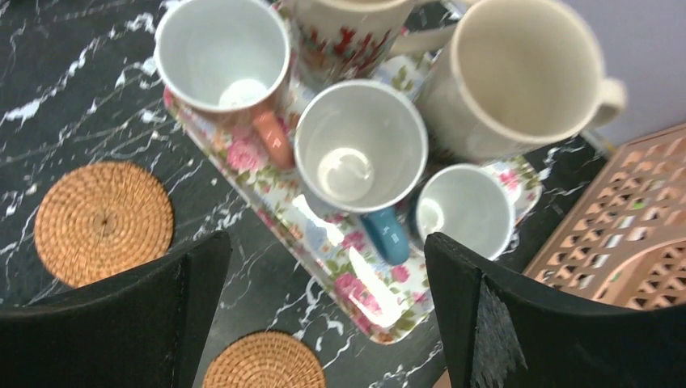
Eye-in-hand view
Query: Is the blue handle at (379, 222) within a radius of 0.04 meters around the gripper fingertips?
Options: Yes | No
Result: No
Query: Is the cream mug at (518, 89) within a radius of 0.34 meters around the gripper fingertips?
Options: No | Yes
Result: Yes
